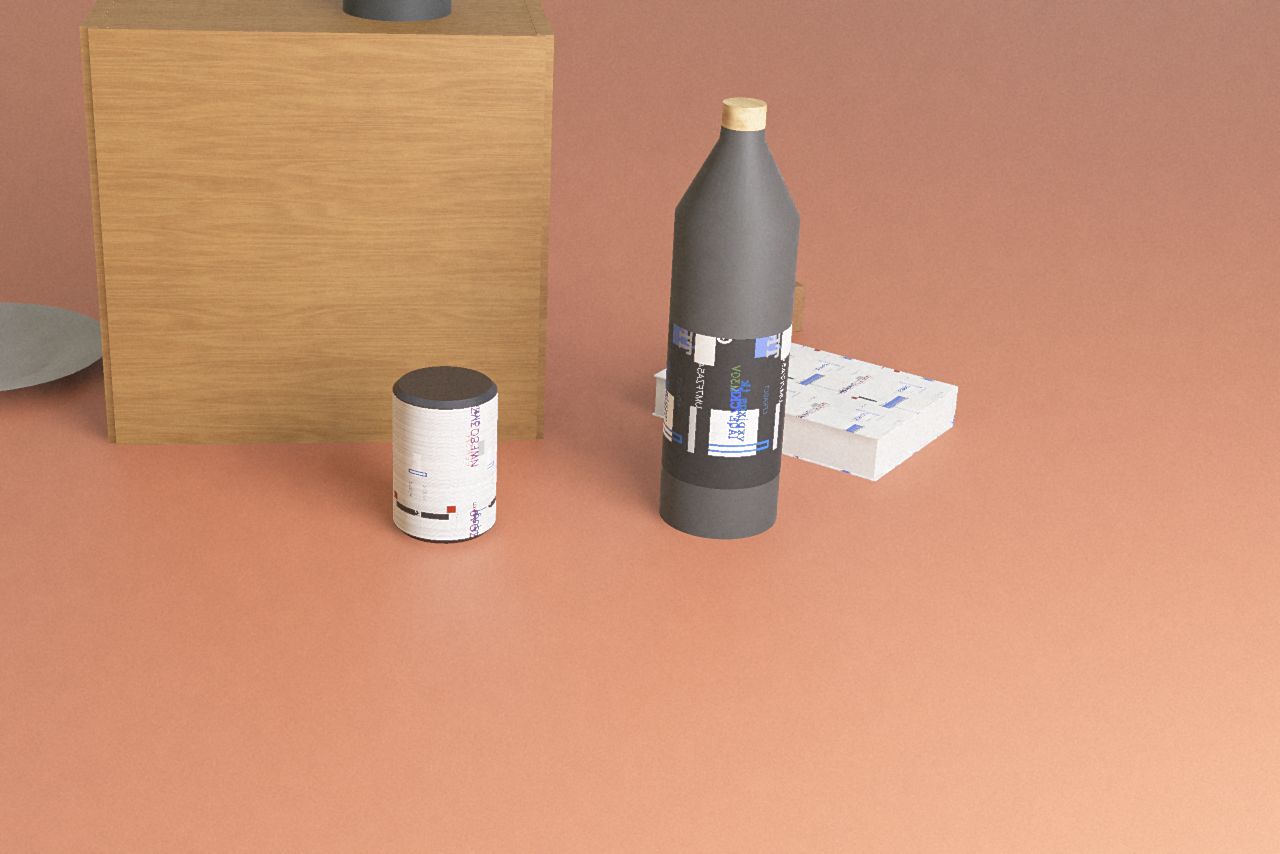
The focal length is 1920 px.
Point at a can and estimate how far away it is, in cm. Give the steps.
Pixel: (444, 454)
Edges: (445, 366), (445, 543)
Apparent size = 543 - 366 = 177 px
Real size ≈ 12.6 cm
Distance = focal length · real size / apparent size = 1920 · 12.6 / 177 = 136.7 cm
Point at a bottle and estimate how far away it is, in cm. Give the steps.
Pixel: (729, 336)
Edges: (719, 538), (743, 98)
Apparent size = √((743 - 719)² + (538 - 98)²) = 441 px
Real size ≈ 31.6 cm
Distance = focal length · real size / apparent size = 1920 · 31.6 / 441 = 137.6 cm
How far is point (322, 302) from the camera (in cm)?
147.6
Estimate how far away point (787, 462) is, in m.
1.527
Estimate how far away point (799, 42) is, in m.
3.030
